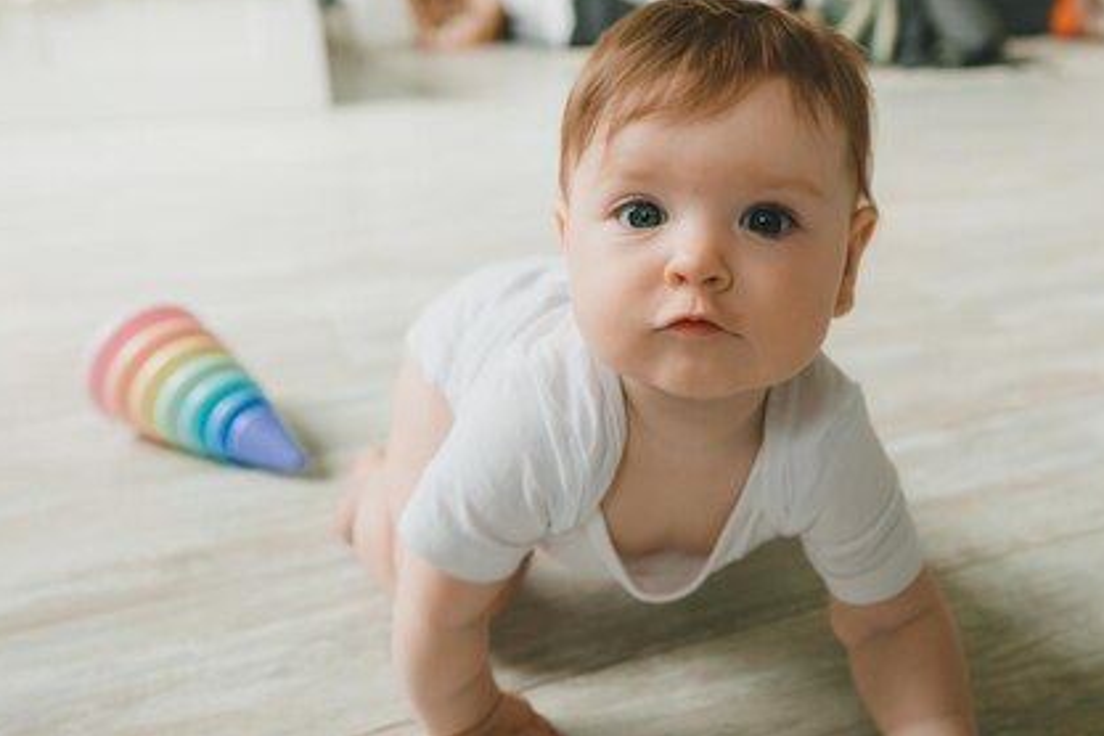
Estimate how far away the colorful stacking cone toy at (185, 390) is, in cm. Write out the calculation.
Edges: (134, 312), (298, 476)
Actual size ≈ 21.8 cm
Size in pixels = √((298 - 134)² + (476 - 312)²) = 232 px
Focal length ≈ 1080 px
Distance = focal length × actual size / size in pixels = 1080 × 21.8 / 232 = 101.5 cm
